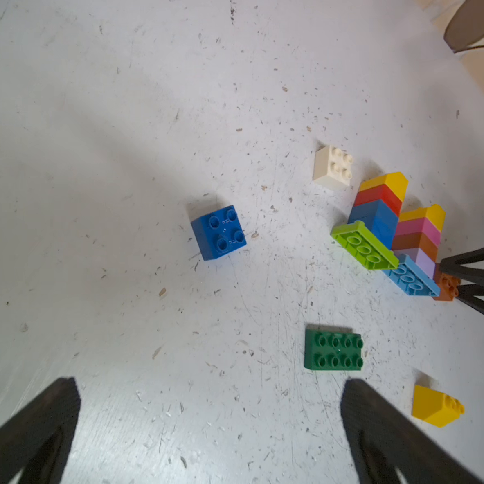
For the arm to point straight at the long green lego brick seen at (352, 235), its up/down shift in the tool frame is 3.0 cm down.
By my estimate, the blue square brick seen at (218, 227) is 20.0 cm from the camera.
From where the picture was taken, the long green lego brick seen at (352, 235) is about 26.6 cm away.
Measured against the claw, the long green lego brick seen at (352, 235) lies right.
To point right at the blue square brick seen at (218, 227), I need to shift 0.6 cm to the right and 0.5 cm up.
